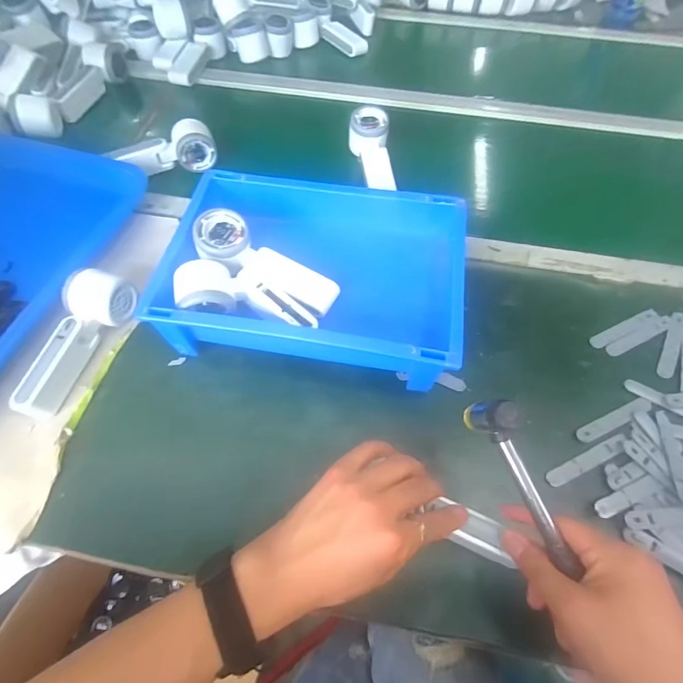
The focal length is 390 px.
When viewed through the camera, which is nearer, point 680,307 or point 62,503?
point 62,503

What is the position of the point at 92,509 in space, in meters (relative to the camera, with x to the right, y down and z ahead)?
(-0.239, 0.161, 0.373)

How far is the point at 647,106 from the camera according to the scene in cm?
101.7

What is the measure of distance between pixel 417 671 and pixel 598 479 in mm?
258

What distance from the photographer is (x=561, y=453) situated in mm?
386

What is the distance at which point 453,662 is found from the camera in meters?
0.384

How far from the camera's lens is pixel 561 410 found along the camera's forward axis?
0.408 m

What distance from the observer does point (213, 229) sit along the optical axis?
1.359ft

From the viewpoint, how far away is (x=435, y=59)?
3.162 ft

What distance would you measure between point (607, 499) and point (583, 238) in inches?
34.08

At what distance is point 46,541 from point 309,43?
0.928m

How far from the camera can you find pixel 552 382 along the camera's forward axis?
426 mm

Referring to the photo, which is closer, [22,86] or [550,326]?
[550,326]

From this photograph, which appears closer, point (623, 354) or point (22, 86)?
point (623, 354)

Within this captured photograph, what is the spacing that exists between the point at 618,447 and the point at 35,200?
31.34 inches

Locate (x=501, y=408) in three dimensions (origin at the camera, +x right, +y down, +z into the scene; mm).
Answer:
(111, 47, 270)

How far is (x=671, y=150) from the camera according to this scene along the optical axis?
2.795ft

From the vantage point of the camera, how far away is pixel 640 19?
0.924 meters

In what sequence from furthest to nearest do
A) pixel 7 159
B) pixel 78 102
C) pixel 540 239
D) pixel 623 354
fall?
pixel 540 239
pixel 78 102
pixel 7 159
pixel 623 354

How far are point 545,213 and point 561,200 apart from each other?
47 mm

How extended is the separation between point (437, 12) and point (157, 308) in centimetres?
98.2

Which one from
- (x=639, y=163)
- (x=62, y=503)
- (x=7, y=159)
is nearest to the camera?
(x=62, y=503)

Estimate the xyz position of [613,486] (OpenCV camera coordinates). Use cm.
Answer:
(25.3, 13.5, 36.2)
